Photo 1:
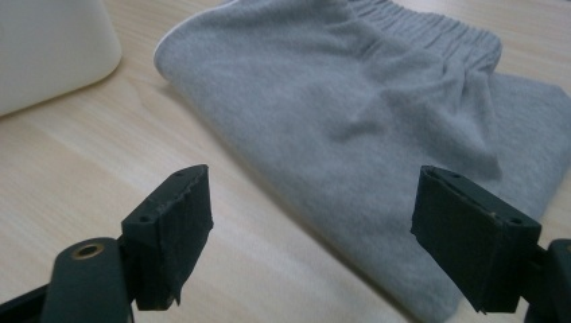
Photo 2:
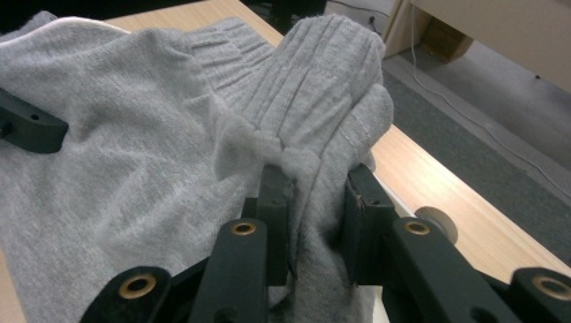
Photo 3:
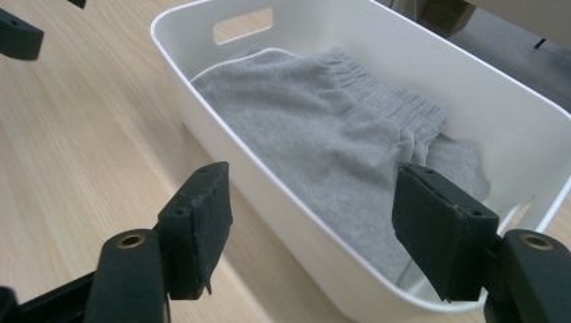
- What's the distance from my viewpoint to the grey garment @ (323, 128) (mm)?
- 264mm
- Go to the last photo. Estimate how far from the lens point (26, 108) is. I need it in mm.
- 276mm
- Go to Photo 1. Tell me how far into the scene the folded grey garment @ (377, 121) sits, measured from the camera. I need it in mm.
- 188mm
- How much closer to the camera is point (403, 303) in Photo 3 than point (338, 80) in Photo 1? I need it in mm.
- 88mm
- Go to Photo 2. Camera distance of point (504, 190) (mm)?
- 1282mm
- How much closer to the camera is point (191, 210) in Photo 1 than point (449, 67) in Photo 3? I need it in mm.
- 171mm
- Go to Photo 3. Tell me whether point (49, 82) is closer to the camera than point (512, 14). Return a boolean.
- true
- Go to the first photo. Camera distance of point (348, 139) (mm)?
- 182mm
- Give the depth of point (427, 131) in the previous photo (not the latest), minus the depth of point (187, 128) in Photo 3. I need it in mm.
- 1156mm
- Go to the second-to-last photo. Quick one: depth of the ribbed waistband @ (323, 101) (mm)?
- 91mm
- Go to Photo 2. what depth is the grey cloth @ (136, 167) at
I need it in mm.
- 126mm
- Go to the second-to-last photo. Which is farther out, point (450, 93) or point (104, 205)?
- point (450, 93)
